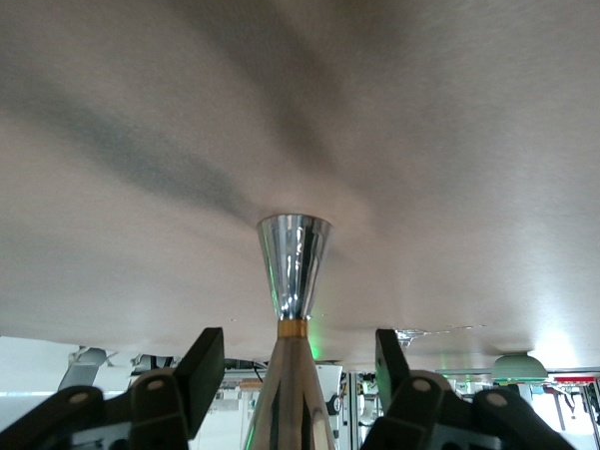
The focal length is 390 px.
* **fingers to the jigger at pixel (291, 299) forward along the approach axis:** 1 inch
